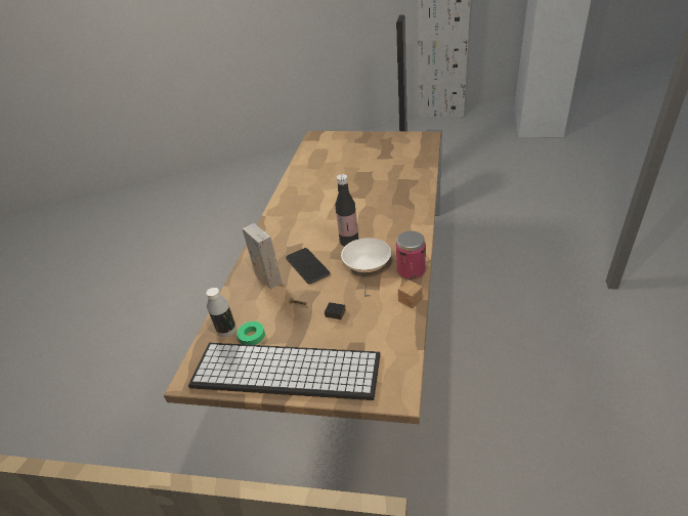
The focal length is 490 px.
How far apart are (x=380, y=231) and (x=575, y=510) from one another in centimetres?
107.9

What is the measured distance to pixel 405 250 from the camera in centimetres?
132.2

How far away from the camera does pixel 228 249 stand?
276.2cm

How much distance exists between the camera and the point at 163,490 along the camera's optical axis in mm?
589

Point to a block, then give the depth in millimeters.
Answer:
[335, 310], 1293 millimeters

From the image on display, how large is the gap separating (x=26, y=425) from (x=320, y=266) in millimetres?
1431

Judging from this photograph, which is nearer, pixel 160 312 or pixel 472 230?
pixel 160 312

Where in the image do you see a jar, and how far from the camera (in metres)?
(411,254), 1.322 metres

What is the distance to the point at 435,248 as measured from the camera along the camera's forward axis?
2588 mm

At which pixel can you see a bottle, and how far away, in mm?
(220,313), 1238 mm

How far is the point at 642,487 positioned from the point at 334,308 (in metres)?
1.192

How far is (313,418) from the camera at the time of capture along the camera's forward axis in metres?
1.879

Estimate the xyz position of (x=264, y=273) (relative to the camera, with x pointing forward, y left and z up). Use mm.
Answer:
(1391, 220, -45)

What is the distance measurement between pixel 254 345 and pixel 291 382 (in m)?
0.159

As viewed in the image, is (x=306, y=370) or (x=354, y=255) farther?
(x=354, y=255)

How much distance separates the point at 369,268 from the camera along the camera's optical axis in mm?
1377

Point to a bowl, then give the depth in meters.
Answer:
(366, 254), 1.485 meters

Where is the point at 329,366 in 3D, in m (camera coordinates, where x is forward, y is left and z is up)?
(1.159, 0.034, -0.254)

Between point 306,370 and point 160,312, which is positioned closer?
point 306,370

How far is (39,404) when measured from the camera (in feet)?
6.806

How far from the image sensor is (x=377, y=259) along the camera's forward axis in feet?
4.795
